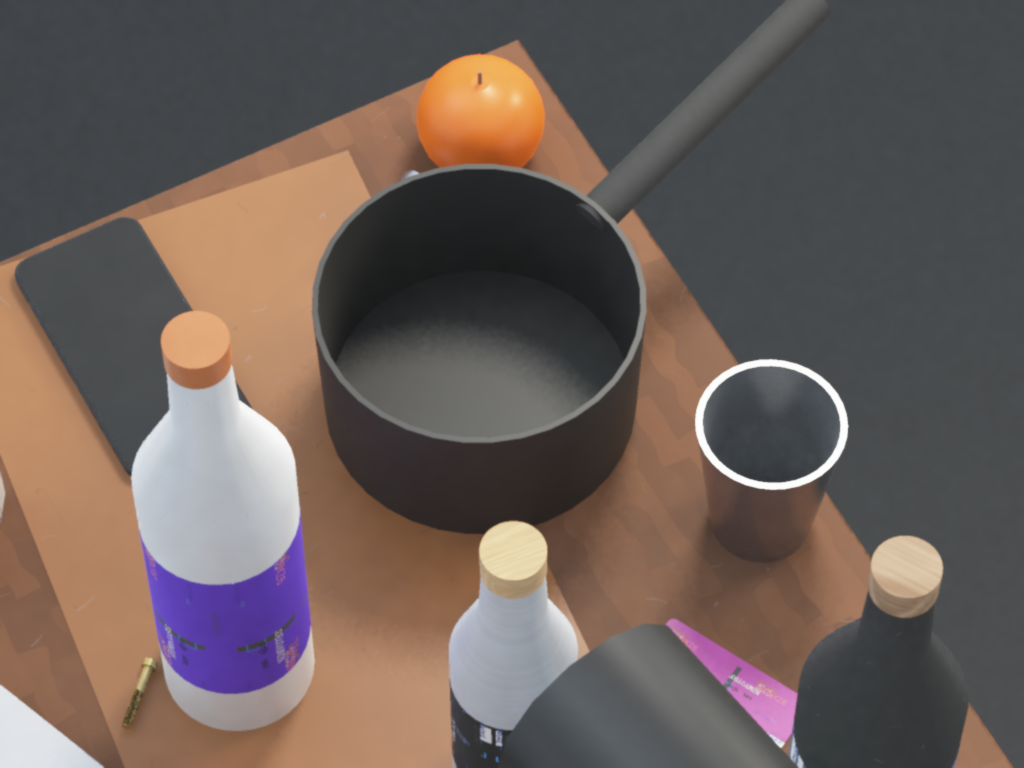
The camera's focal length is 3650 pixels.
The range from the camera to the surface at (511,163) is 6.5 ft.
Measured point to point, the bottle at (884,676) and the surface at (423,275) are 1.6 ft apart.
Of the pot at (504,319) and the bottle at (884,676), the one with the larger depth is the pot.
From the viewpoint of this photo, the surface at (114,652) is 6.1 ft away.
